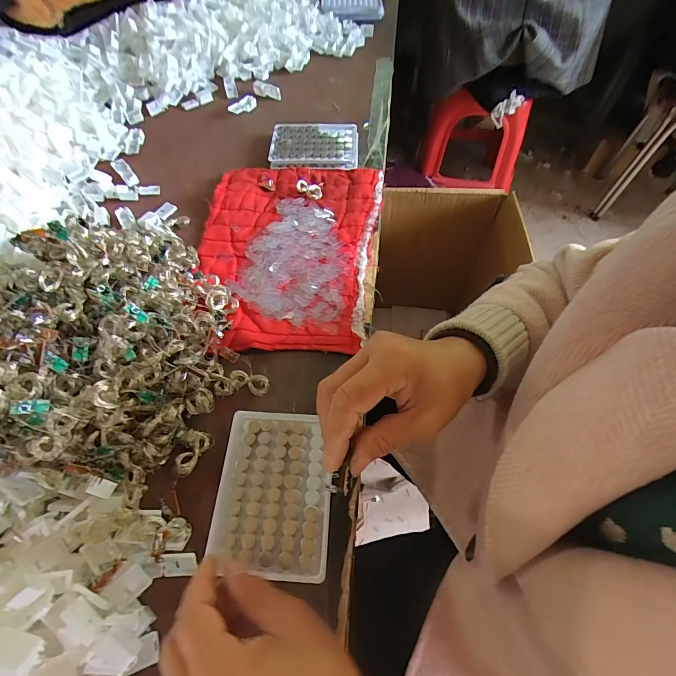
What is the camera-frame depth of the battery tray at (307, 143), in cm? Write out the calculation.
Opposite edges: (270, 145), (358, 146)
Physical span across the line of sight: about 13.6 cm
Span in the image = sqrt((358 - 270)^2 + (146 - 145)^2) = 88 px
Focal length: about 360 px
Depth = focal length * physical span / span in the image = 360 * 13.6 / 88 = 55.6 cm
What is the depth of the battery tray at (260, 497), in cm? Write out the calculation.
Opposite edges: (269, 412), (269, 580)
Physical span across the line of sight: about 14.5 cm
Span in the image = 580 - 412 = 168 px
Depth = focal length * physical span / span in the image = 360 * 14.5 / 168 = 31.1 cm
